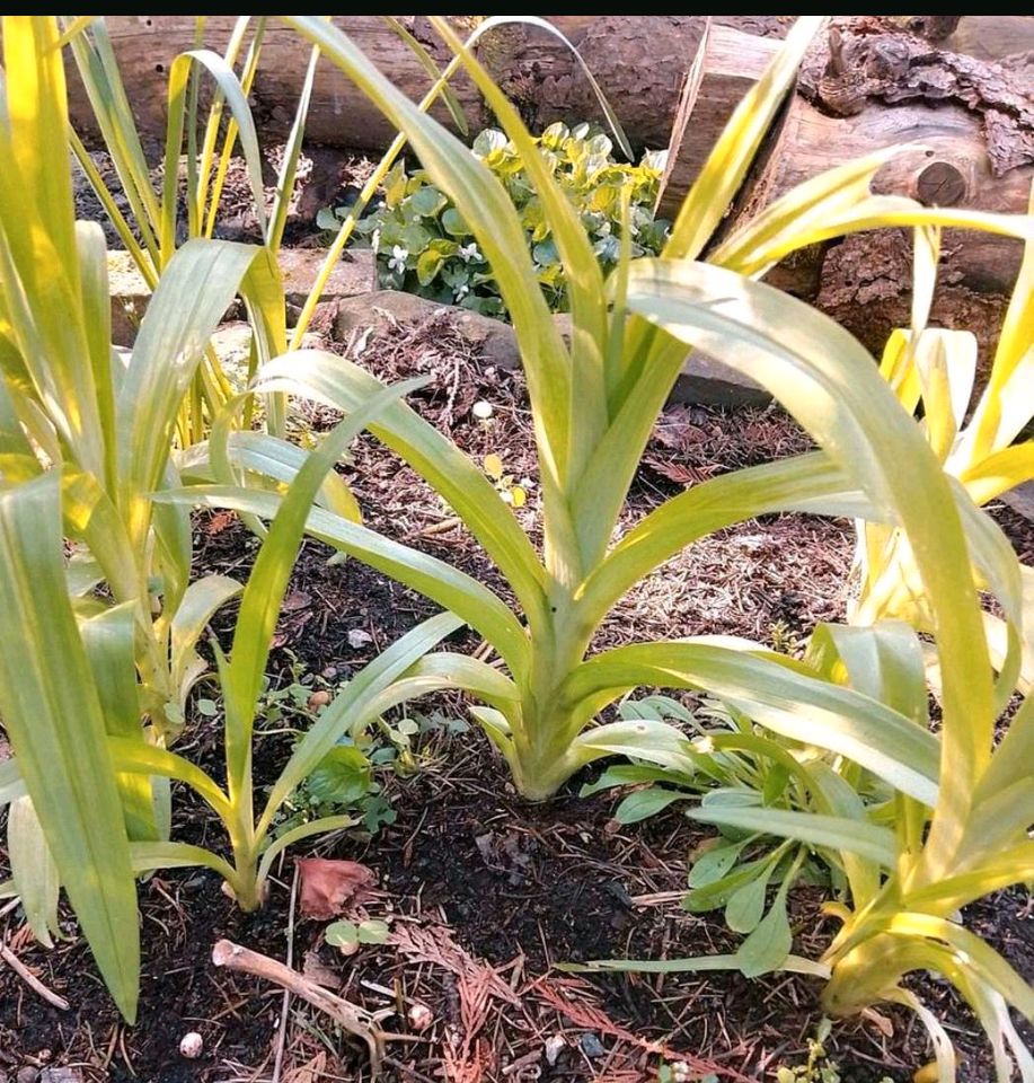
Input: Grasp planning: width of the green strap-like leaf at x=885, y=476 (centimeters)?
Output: Around 4 centimeters.
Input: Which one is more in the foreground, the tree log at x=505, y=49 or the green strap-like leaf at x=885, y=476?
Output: The green strap-like leaf.
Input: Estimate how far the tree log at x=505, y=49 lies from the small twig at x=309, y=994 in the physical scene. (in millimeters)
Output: Around 1174 millimeters.
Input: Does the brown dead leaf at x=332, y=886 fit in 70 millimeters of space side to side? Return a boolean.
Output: True
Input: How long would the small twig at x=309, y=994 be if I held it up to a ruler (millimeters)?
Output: Around 101 millimeters.
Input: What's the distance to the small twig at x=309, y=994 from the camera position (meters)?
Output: Around 0.70 meters.
